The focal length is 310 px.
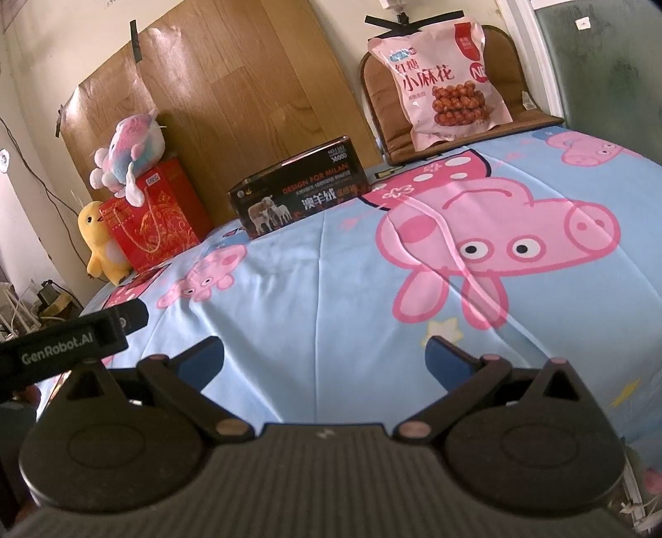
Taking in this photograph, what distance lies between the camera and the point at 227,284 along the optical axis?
1.191 feet

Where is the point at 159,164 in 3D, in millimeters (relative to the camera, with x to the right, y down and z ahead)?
(-338, -211, 540)

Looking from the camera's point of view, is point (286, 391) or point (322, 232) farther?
point (322, 232)

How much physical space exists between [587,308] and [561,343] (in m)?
0.034

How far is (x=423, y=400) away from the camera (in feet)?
0.491

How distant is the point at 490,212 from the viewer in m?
0.258

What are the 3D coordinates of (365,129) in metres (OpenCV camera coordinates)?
(0.084, -0.288, 0.593)

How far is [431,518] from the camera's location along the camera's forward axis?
33 millimetres

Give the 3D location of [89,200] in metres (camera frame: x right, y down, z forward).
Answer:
(-0.689, -0.197, 0.692)

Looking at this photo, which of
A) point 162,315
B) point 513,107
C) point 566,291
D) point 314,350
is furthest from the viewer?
point 513,107

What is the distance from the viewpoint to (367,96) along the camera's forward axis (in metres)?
0.550

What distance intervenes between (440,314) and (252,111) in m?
0.568

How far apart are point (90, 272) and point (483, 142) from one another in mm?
890

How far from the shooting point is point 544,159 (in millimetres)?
297

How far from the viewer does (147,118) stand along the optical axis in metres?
0.523

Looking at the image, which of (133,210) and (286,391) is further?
(133,210)

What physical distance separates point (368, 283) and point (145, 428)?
8.52 inches

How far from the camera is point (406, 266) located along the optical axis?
249 millimetres

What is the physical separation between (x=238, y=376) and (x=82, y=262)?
2.876ft

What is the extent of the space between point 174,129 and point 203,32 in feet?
0.764

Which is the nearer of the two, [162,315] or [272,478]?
[272,478]

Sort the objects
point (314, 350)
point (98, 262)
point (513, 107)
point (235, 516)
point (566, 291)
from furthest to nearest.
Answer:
point (98, 262)
point (513, 107)
point (314, 350)
point (566, 291)
point (235, 516)

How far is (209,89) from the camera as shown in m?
0.543
